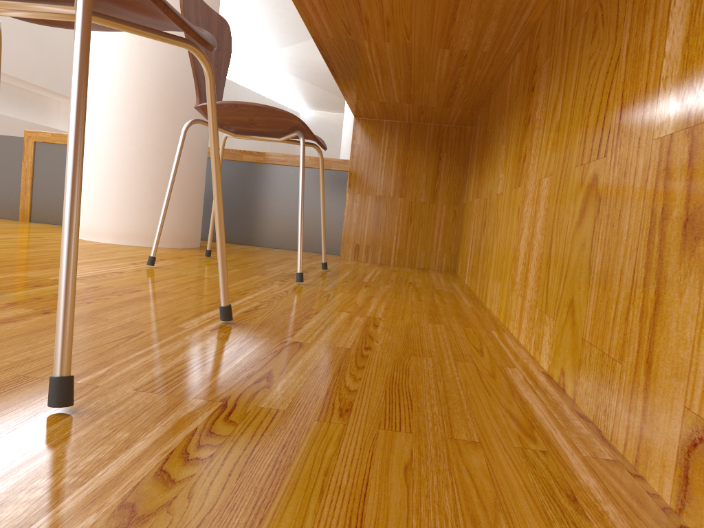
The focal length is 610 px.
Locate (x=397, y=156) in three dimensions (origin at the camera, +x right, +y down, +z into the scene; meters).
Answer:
(0.18, -0.41, 2.33)

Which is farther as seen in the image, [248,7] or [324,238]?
[248,7]

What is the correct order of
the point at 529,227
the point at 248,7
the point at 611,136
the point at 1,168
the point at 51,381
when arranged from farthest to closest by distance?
the point at 248,7
the point at 1,168
the point at 529,227
the point at 611,136
the point at 51,381

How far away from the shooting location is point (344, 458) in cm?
42

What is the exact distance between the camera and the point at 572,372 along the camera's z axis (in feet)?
2.12

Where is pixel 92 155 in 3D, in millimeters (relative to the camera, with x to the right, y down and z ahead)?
(-867, -362, 2036)

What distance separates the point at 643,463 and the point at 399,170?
1.96m

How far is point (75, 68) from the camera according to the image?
47 cm

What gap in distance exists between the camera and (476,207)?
1.83 metres

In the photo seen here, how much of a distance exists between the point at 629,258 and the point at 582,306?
129 mm

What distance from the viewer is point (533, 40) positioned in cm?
112

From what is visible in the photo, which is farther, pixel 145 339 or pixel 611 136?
pixel 145 339

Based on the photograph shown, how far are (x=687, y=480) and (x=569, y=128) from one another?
1.67ft

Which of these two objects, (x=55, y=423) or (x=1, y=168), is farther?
(x=1, y=168)

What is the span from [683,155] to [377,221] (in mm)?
1932

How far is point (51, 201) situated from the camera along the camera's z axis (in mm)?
2745

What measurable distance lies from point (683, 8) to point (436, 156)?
1.87 meters

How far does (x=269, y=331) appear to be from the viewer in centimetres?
83

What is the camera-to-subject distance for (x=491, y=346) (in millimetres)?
889

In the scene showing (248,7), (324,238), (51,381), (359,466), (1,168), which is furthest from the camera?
(248,7)

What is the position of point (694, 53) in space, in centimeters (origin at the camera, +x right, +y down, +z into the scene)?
(24, -15, 43)

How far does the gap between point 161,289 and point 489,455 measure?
0.81 metres

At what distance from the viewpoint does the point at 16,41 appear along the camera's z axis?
3953mm
